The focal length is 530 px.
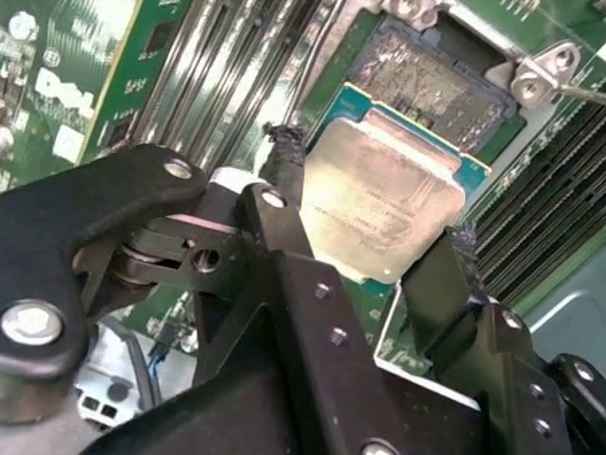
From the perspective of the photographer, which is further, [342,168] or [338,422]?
[342,168]

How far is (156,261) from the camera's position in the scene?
0.335ft

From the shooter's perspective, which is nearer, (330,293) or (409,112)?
(330,293)

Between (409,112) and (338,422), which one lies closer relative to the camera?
(338,422)

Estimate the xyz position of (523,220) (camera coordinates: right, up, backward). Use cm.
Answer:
(8.0, 0.2, -19.1)

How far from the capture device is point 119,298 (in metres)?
0.099

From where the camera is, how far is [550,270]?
0.661 ft

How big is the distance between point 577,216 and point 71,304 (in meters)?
0.176

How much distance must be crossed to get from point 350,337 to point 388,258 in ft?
0.247

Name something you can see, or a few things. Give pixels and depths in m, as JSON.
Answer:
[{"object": "cpu", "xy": [385, 196], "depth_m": 0.141}]

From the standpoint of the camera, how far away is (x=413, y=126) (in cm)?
14.0

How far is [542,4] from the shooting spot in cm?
15.4

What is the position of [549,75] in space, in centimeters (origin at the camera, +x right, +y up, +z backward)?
(7.5, 4.6, -16.1)

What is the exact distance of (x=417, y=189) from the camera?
0.140m

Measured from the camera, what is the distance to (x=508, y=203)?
0.188 m

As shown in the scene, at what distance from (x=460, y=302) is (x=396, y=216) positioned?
3.0cm

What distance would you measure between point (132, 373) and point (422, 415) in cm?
23.1

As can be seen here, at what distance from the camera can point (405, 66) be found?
6.53 inches
